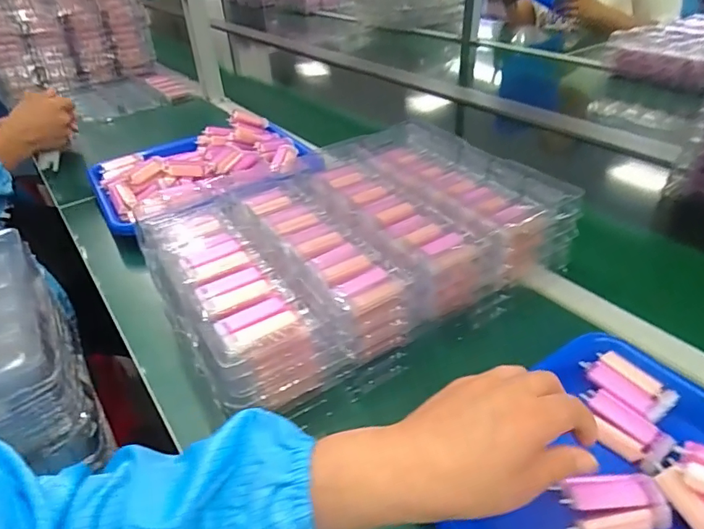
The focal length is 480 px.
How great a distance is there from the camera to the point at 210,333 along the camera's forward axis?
1.210ft

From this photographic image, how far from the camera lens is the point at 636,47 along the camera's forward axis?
120.8 centimetres

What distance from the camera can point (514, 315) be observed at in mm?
523

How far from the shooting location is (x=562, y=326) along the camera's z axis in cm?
52.9

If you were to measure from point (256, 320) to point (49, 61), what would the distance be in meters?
1.445

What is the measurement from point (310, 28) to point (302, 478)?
2.441m

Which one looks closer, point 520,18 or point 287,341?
point 287,341

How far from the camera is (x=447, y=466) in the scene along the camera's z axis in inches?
10.36

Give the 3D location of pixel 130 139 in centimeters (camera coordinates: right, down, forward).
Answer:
(-55.3, -31.2, 119.4)

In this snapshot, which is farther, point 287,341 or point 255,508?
point 287,341

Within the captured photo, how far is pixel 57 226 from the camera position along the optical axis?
0.865 m

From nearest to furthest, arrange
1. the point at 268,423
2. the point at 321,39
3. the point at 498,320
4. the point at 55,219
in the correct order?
the point at 268,423 < the point at 498,320 < the point at 55,219 < the point at 321,39

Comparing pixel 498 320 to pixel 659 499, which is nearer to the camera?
pixel 659 499

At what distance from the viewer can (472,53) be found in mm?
1701

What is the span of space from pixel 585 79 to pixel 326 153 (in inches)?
54.59

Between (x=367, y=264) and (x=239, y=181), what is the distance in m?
0.320

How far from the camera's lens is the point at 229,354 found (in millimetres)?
355

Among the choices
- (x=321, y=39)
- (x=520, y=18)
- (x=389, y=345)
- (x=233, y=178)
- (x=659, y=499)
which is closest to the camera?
(x=659, y=499)

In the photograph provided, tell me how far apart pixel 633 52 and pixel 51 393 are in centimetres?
142.6

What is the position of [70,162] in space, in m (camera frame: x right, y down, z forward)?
(-0.538, -0.195, 0.915)

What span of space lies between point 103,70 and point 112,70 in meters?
0.027

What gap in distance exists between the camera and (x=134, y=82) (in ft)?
4.756

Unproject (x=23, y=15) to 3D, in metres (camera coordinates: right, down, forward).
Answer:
(-0.895, -0.678, 1.305)
